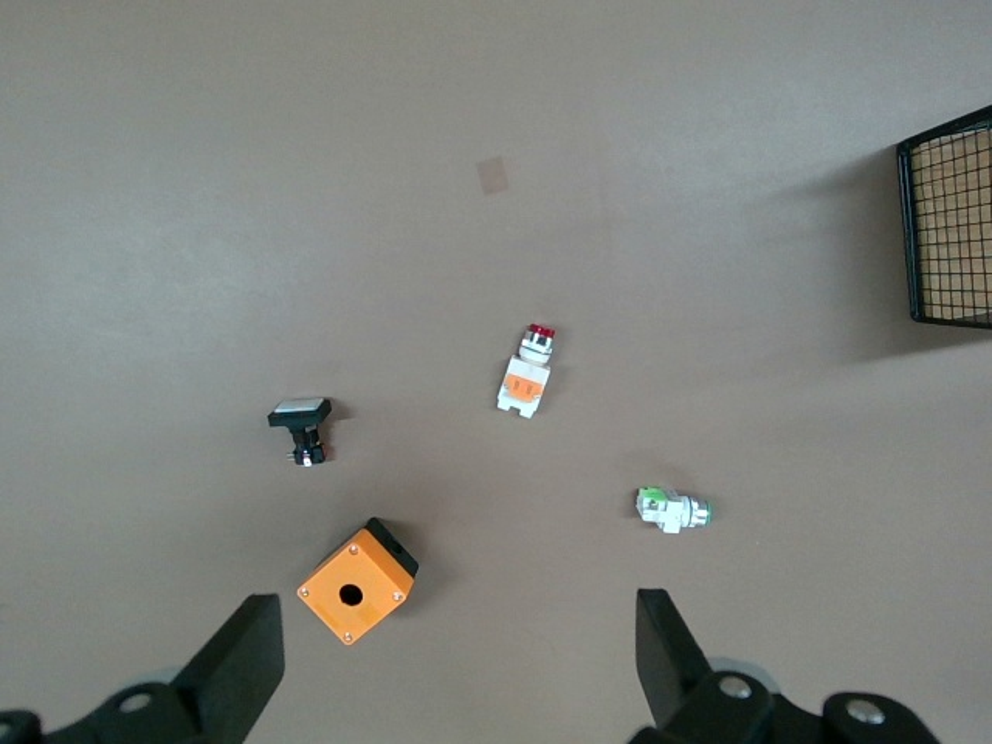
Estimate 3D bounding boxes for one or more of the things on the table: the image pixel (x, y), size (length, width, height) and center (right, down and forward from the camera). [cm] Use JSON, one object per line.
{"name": "white and orange connector", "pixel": [527, 375], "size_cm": [8.1, 3.6, 3.0], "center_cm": [3.0, -0.2, 54.8]}
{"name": "orange and black box", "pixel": [365, 580], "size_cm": [8.8, 7.4, 6.5], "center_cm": [-12.6, 19.3, 57.2]}
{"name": "white and green connector", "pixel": [673, 512], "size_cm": [6.9, 3.2, 3.4], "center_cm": [16.5, 12.8, 55.7]}

